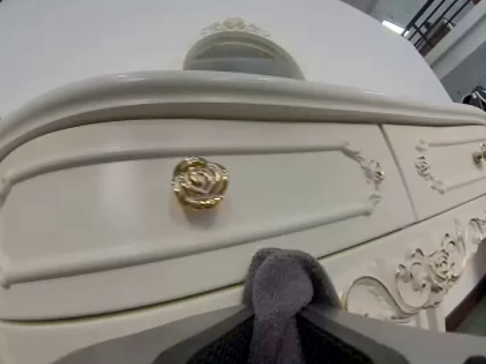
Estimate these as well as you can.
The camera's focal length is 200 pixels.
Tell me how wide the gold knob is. In reality, the gold knob is 0.029 m wide.
